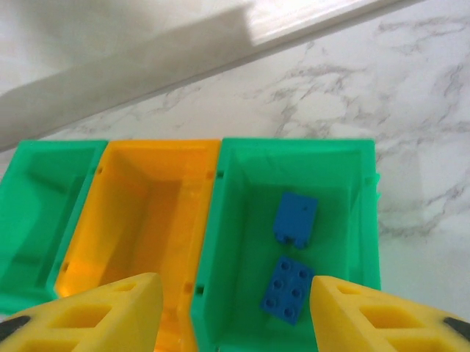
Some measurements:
**Question:** Would a gripper starting at the left edge of the image have more or less risk of hitting the green plastic bin at 333,171 than one at the right edge?
A. less
B. more
**Answer:** A. less

**Question:** With y pointing up, when moving the mouse from the small blue studded plastic brick at 288,291 to the blue lego at 297,209, is the vertical offset positive or negative?
A. negative
B. positive
**Answer:** B. positive

